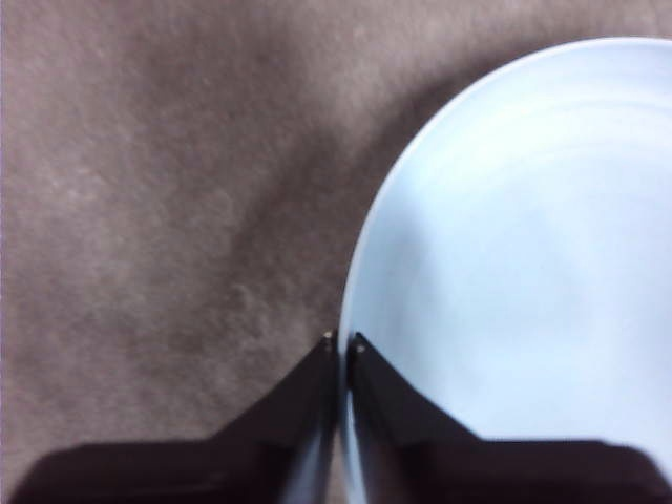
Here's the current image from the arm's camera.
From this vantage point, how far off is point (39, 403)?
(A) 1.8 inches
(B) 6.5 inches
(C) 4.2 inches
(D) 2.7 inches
B
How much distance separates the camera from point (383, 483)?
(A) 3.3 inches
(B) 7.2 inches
A
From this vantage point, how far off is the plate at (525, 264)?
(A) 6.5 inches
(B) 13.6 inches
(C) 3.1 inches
A
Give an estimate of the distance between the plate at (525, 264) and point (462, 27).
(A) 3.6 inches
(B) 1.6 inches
A
